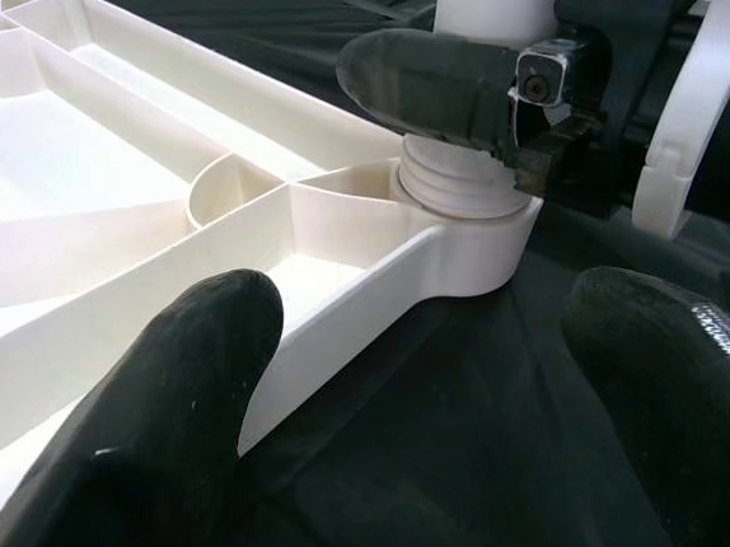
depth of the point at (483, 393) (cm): 17.6
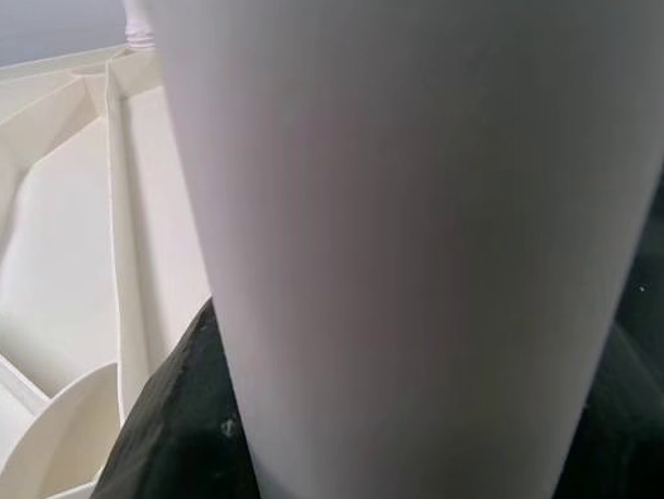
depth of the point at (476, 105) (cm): 4.6
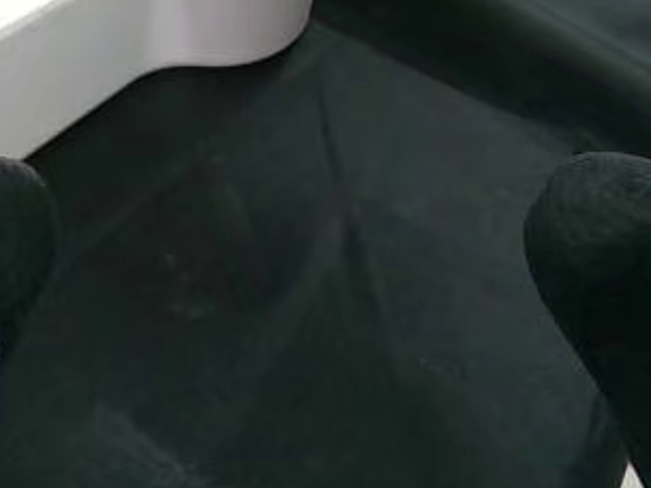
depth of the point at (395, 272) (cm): 18.8
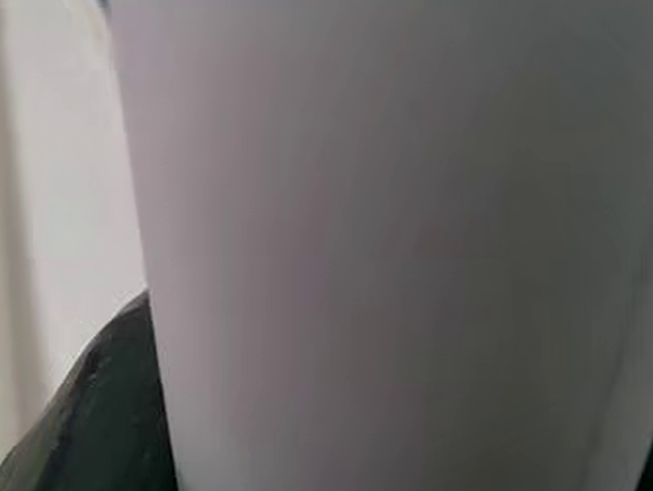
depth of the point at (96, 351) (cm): 6.7
